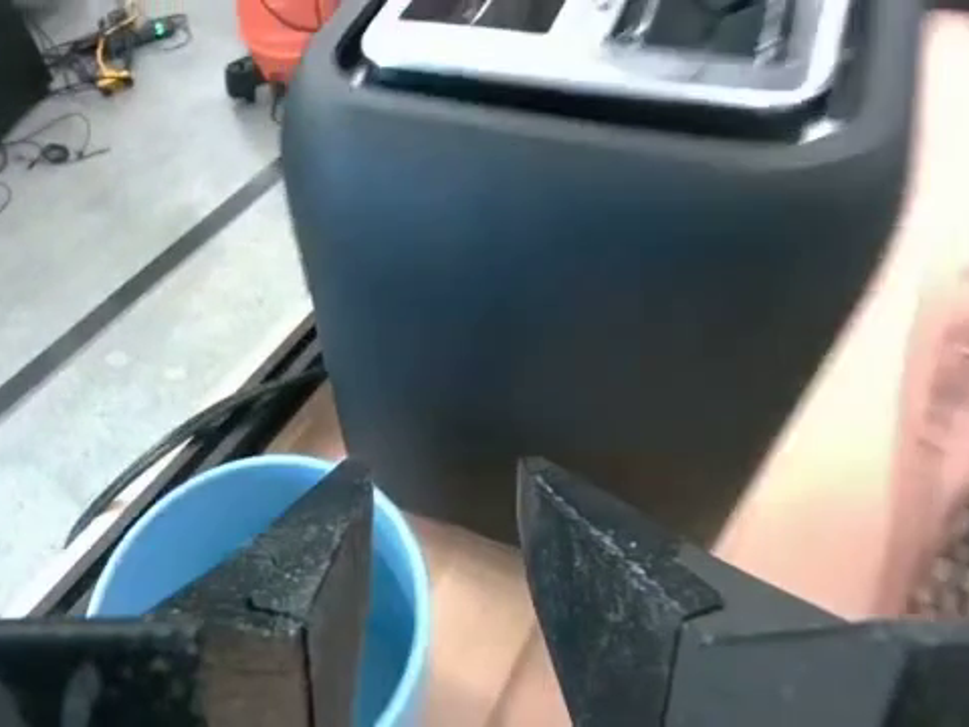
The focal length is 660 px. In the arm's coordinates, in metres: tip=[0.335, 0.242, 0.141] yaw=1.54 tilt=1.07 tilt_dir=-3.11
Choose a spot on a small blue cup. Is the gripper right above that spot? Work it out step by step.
Small blue cup: at (194, 536)
Spot straight below the gripper: (473, 708)
Offset right in the image ≈ -0.068 m
Offset up in the image ≈ 0.021 m
Image right, in the arm's axes = (cos(yaw), sin(yaw)) = (cos(1.54), sin(1.54)) = (0.031, 1.000)
Image up, in the arm's axes = (-sin(yaw), cos(yaw)) = (-1.000, 0.031)
Move = offset right · image right + offset up · image up = -0.068 · (0.031, 1.000) + 0.021 · (-1.000, 0.031) = (-0.023, -0.067) m
New position = tip + move = (0.335, 0.242) + (-0.023, -0.067) = (0.312, 0.175) m
Distance to move = √((-0.023)² + (-0.067)²) = 0.071 m
Lined up (within 0.02 m)? 0.071 ≥ 0.02, so no
